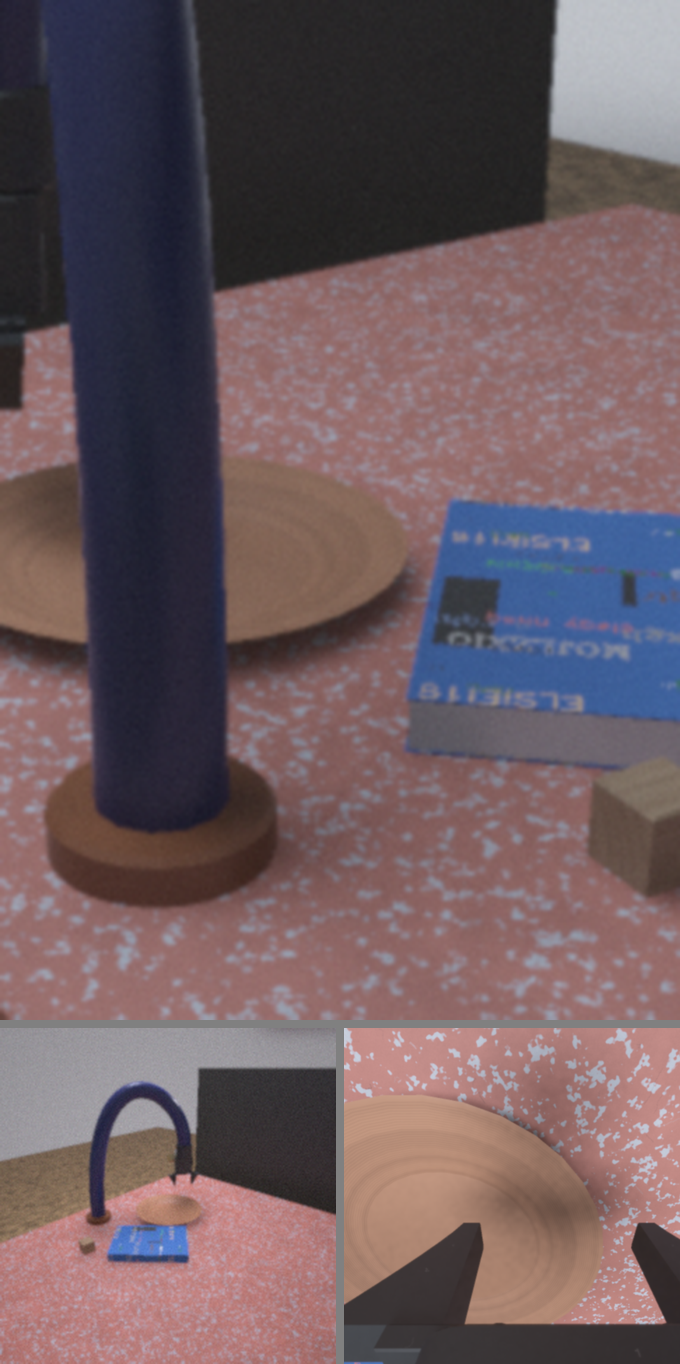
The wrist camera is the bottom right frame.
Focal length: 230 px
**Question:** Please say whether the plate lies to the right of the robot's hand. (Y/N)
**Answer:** N

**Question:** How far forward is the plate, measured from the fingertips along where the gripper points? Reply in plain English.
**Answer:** 2.9 inches or so.

